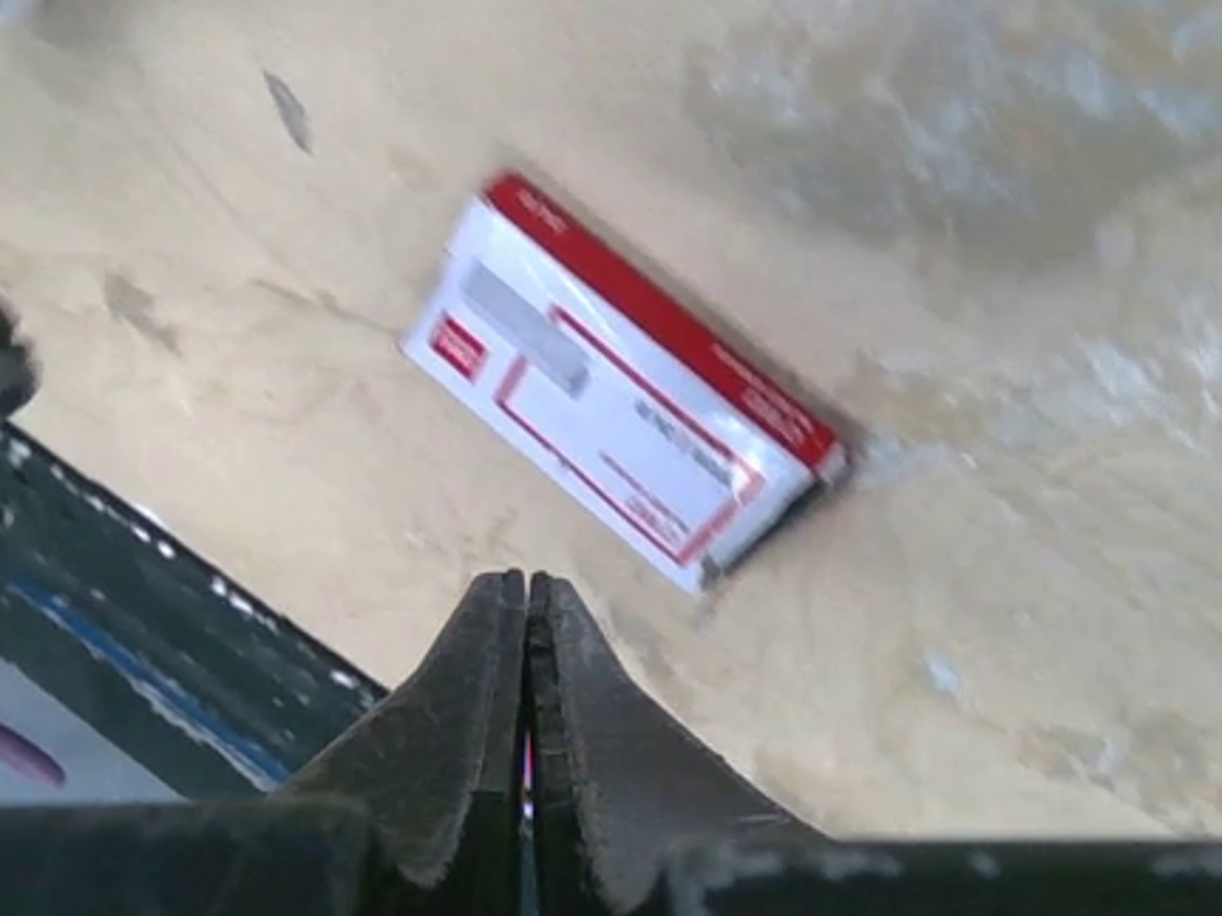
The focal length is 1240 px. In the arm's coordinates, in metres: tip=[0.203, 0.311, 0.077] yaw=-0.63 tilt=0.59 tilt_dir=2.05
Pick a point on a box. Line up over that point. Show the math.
Box: at (625, 387)
Spot straight below the gripper: (723, 443)
Offset right in the picture ~ -0.017 m
Offset up in the picture ~ 0.006 m
Picture right, in the arm's axes = (cos(yaw), sin(yaw)) = (cos(-0.63), sin(-0.63)) = (0.808, -0.589)
Picture up, in the arm's axes = (-sin(yaw), cos(yaw)) = (0.589, 0.808)
Move = offset right * picture right + offset up * picture up = -0.017 * (0.808, -0.589) + 0.006 * (0.589, 0.808) = (-0.010, 0.015) m
Goal = tip + move = (0.203, 0.311) + (-0.010, 0.015) = (0.193, 0.326) m
Length of the move = sqrt((-0.010)**2 + 0.015**2) = 0.018 m
Lined up before the move (within 0.02 m)? 0.018 < 0.02, so yes
